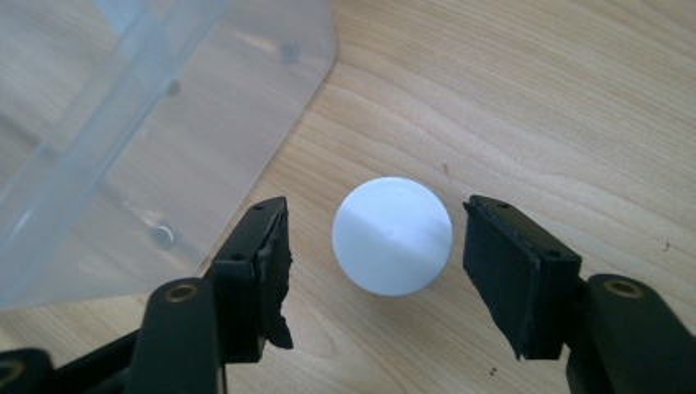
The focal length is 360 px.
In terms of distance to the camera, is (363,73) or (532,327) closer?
(532,327)

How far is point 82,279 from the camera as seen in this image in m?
0.113

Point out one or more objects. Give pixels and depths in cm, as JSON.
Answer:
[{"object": "small bottle", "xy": [393, 237], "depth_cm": 11.9}]

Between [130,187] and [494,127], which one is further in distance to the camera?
[494,127]

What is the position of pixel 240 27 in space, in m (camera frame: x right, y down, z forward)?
(-0.035, -0.056, 0.116)

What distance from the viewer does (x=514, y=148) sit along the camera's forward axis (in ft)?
0.566

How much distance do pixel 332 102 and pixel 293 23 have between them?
0.052 meters

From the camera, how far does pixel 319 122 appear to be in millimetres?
188

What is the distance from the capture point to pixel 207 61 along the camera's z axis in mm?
111

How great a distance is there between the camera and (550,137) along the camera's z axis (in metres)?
0.171

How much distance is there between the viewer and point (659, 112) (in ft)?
0.549

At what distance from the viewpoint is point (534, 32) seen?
184 mm

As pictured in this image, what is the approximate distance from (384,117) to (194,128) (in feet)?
0.316

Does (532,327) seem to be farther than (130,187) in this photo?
No

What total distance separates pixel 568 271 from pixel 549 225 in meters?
0.107

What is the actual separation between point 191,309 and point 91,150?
5.6cm

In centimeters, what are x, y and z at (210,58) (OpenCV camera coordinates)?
(-4.3, -4.3, 11.1)

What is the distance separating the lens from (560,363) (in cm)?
15.0
